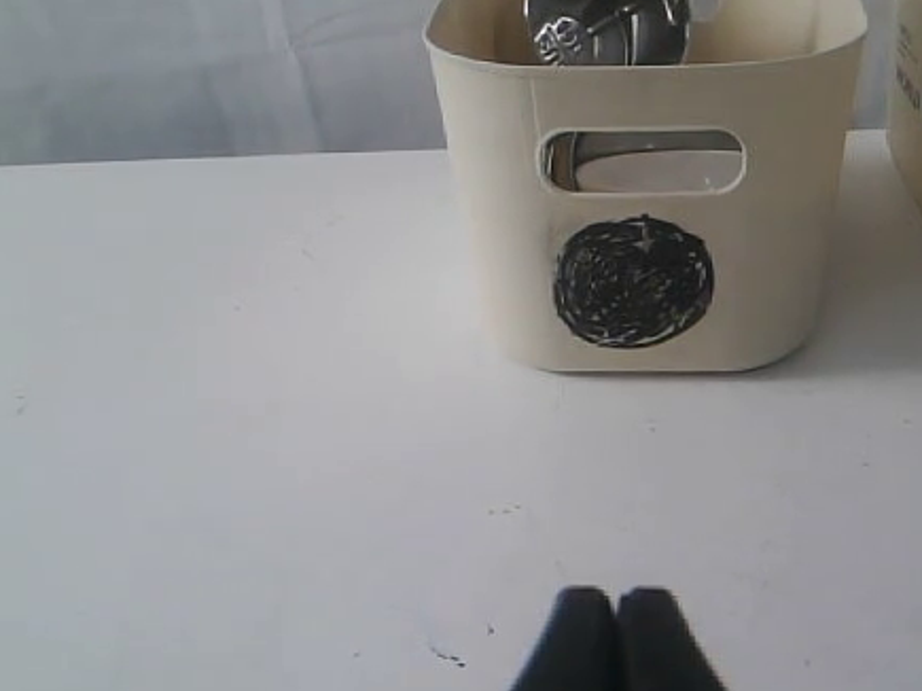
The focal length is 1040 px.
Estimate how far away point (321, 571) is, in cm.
37.5
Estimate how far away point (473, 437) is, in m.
0.438
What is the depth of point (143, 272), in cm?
57.5
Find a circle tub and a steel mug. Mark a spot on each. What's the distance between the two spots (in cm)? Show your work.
Circle tub: pixel (647, 200), depth ≈ 40.5 cm
Steel mug: pixel (607, 1), depth ≈ 47.6 cm
Difference across the image ≈ 10.4 cm
Depth difference = 47.6 − 40.5 = 7.1 cm
Distance = √(difference across the image² + depth difference²) = √(10.4² + 7.1²) = 12.6 cm
